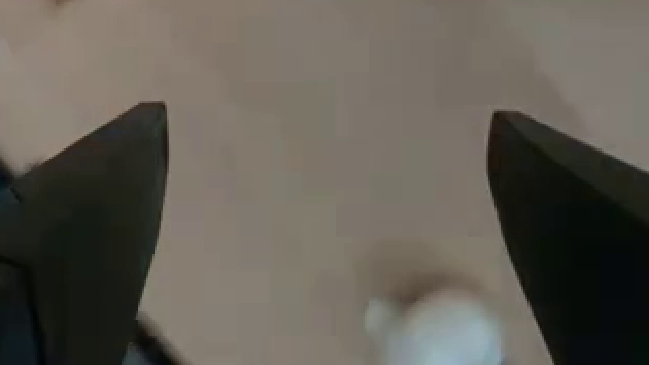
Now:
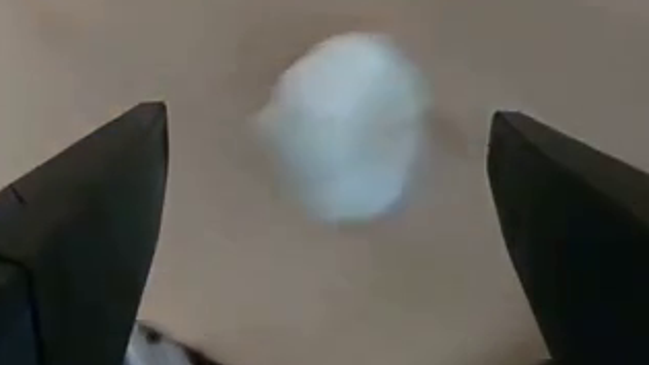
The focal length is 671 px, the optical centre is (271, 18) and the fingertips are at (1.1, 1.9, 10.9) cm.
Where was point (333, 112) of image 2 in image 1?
out of view
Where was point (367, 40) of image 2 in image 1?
[471, 297]
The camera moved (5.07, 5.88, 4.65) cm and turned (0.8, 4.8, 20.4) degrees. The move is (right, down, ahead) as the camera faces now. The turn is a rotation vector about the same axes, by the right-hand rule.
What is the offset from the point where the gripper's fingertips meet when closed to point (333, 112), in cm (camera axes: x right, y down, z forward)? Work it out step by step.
Same point in image 1: out of view, so can't triangulate
Depth by eye ~ 14.2 cm
Right of the camera = (x - centre x) * depth / focal length = (333 - 271) * 14.2 / 671 = 1.3 cm
Down from the camera = (y - centre y) * depth / focal length = (112 - 18) * 14.2 / 671 = 2.0 cm
From the fingertips = (right, down, depth) - fingertips = (1.3, 2.0, 14.2) - (1.1, 1.9, 10.9) = (0.2, 0.1, 3.3) cm
Between the fingers? no
